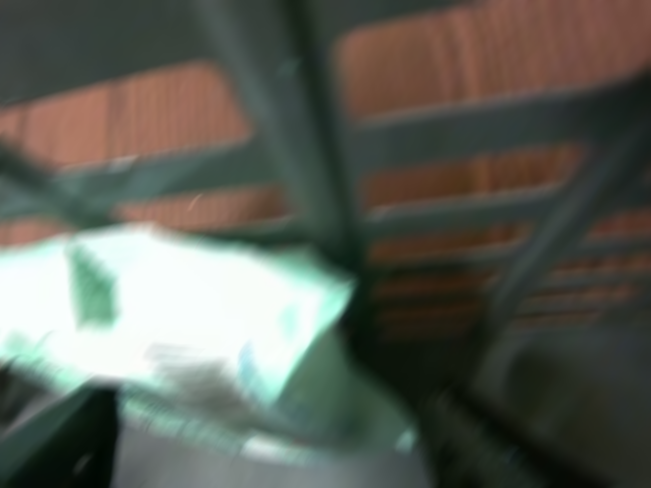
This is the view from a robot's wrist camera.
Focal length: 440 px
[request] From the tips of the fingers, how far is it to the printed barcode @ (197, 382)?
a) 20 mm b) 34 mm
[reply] b
